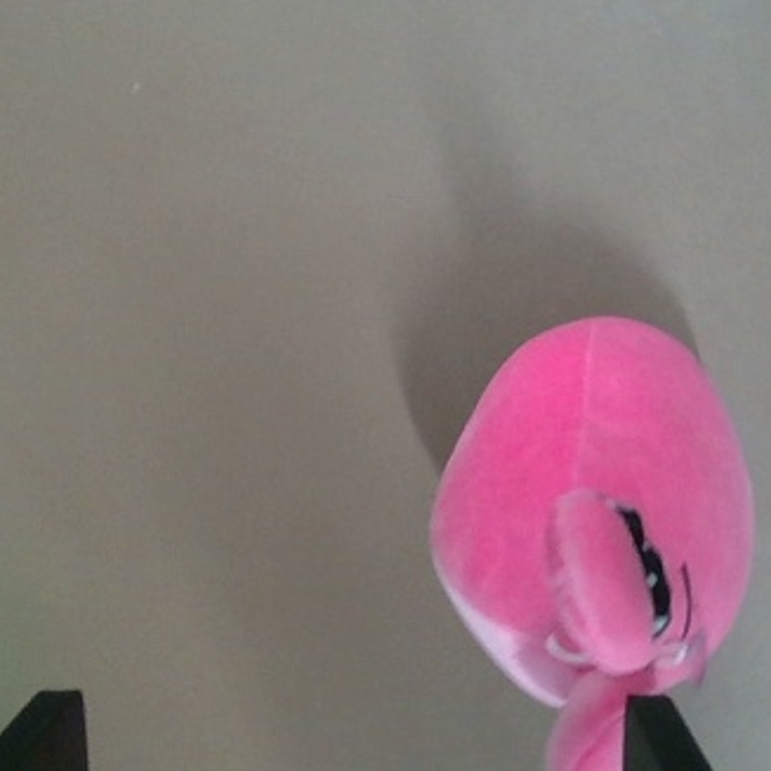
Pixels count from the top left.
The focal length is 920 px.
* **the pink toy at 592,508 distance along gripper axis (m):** 0.143
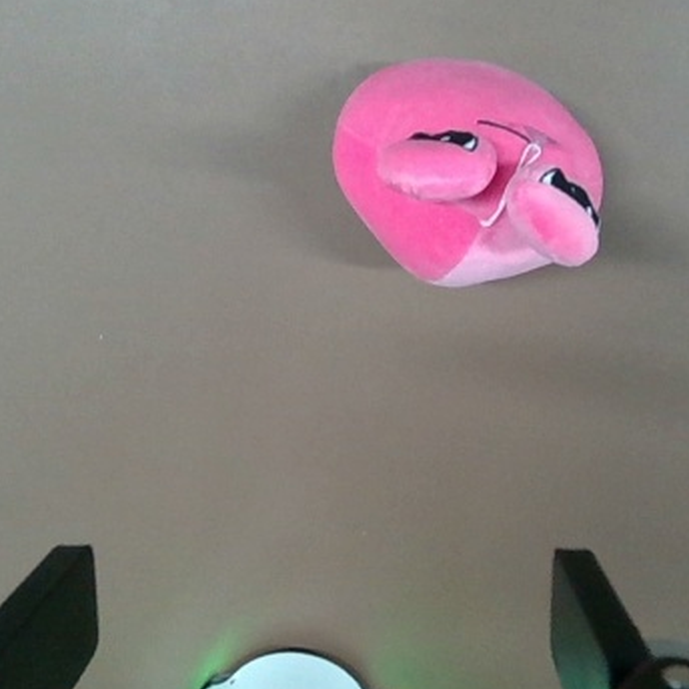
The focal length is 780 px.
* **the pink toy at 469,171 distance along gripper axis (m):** 0.237
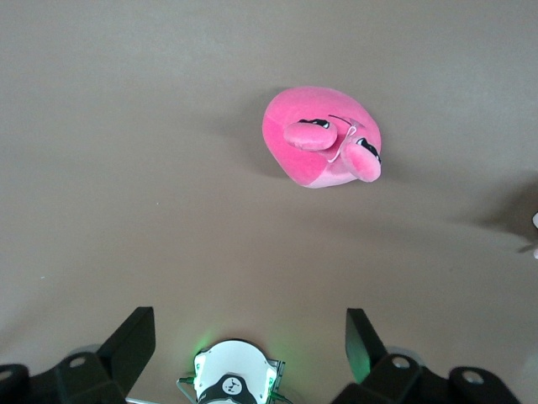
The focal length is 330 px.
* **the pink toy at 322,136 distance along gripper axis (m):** 0.209
